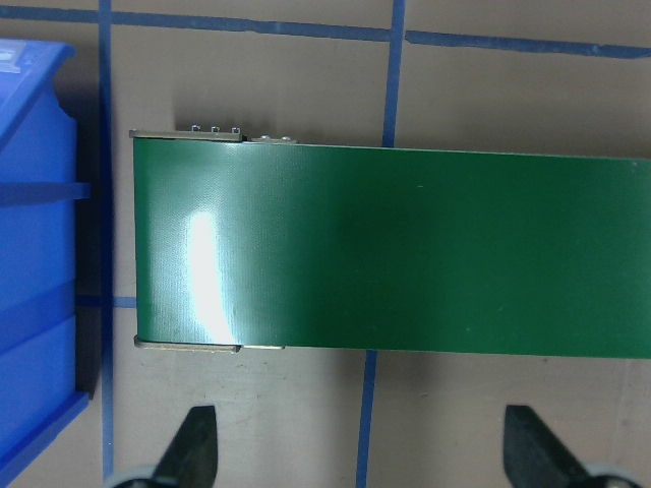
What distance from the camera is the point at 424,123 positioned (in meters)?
0.401

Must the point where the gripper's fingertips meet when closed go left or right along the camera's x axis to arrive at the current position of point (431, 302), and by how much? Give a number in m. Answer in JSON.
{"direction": "right", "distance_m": 0.065}

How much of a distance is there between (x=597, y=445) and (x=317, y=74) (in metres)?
0.430

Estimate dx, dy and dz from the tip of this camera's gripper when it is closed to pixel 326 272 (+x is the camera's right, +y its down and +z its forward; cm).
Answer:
(-1.4, -3.7, 18.8)

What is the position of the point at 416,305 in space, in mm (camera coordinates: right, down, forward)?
(66, 45, 353)

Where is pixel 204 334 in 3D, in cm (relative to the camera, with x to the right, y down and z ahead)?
(-9.2, 6.7, 35.2)

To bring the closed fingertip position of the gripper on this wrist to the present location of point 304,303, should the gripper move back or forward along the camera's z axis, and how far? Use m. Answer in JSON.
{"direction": "forward", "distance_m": 0.191}

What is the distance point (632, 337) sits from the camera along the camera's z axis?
35.8 centimetres

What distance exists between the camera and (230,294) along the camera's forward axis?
0.350 m

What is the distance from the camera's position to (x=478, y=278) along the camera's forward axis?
35.1 cm

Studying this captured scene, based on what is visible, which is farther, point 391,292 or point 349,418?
point 349,418

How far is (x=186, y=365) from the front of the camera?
43.0 cm

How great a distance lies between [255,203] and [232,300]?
7.4 centimetres

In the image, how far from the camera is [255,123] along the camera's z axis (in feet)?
1.310

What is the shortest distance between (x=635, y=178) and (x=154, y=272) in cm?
35.7

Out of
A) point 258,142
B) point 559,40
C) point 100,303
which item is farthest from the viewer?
point 100,303

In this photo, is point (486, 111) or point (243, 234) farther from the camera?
point (486, 111)

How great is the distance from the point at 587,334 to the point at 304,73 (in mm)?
305

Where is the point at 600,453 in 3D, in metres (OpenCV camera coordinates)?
(0.261, 0.199, 0.449)

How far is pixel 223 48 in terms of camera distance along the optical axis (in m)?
0.390

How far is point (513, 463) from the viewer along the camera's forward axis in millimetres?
139

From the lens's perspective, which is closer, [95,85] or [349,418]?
[95,85]

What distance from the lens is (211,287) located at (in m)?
0.349

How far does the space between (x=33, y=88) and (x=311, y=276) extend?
0.744 feet

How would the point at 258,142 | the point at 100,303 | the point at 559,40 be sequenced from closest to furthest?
the point at 258,142
the point at 559,40
the point at 100,303

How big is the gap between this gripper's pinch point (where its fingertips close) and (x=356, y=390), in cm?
28.7

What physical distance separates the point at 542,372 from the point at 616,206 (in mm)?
173
